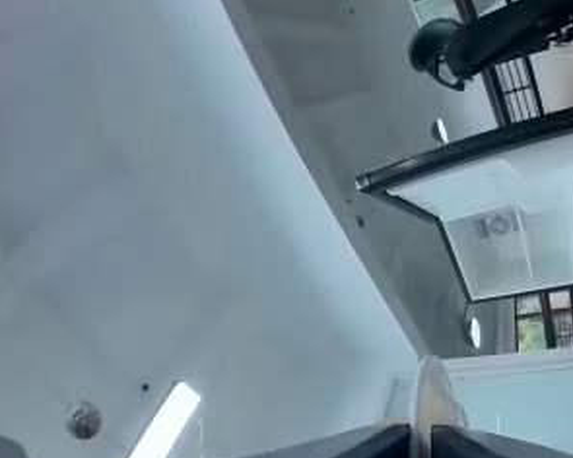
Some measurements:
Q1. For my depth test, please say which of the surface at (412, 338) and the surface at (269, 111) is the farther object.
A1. surface at (412, 338)

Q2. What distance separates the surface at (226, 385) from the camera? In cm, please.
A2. 261

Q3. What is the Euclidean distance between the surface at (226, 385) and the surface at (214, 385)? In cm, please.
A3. 11

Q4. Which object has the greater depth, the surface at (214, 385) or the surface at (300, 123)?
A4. surface at (214, 385)

